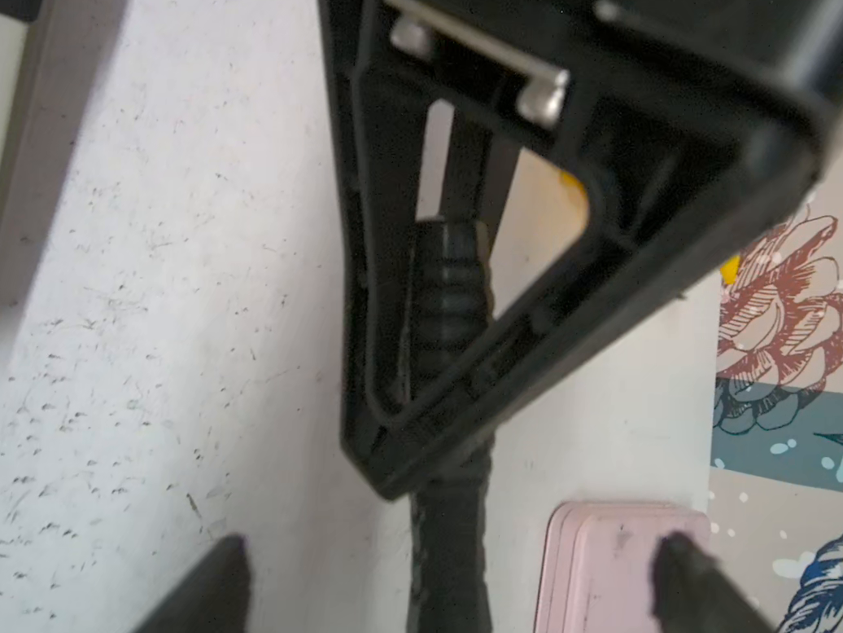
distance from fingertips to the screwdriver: 0.01 meters
